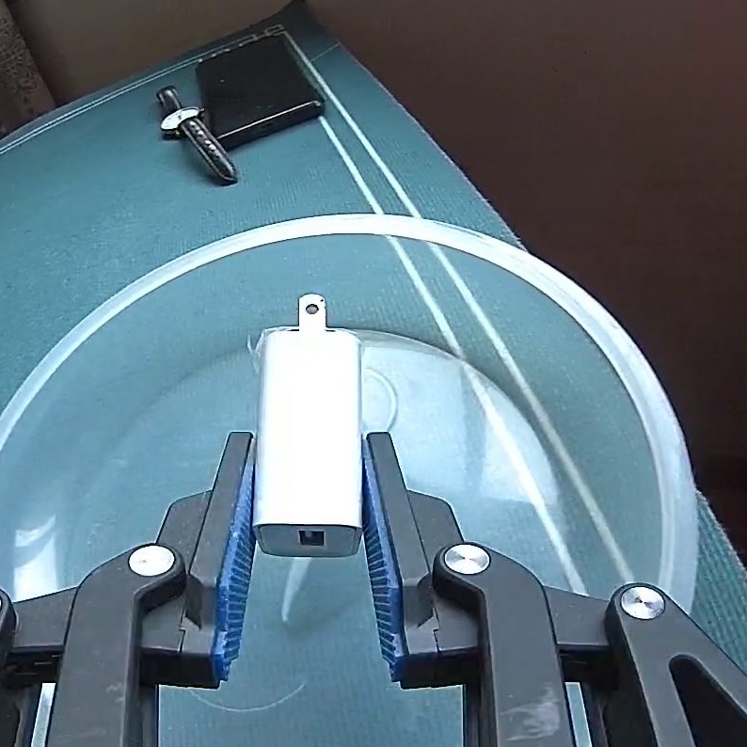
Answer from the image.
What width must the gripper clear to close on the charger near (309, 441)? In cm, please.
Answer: 2.0 centimetres
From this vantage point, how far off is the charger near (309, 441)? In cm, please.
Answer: 10.8 centimetres
